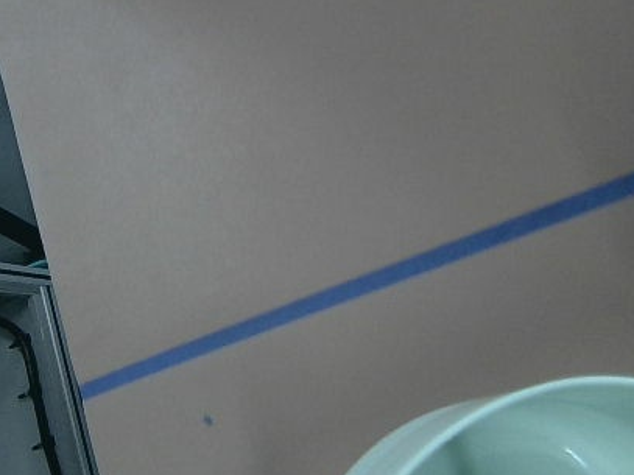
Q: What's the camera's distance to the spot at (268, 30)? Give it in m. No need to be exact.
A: 0.41 m
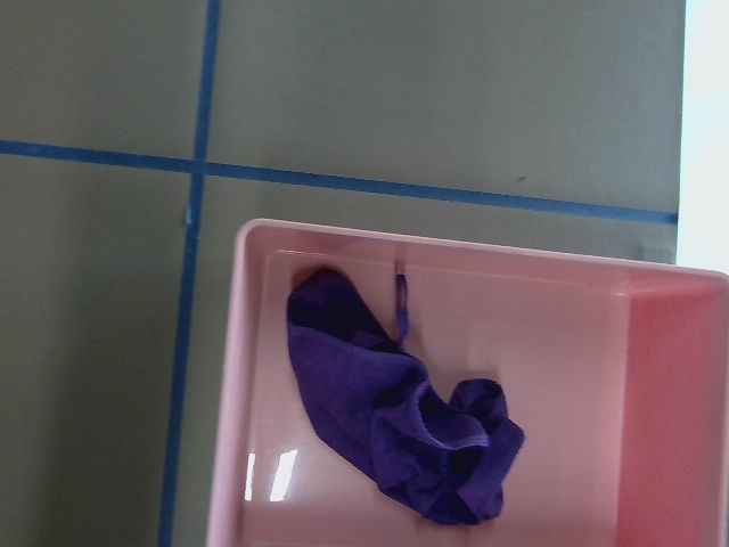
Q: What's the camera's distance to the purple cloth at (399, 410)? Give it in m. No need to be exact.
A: 0.37 m
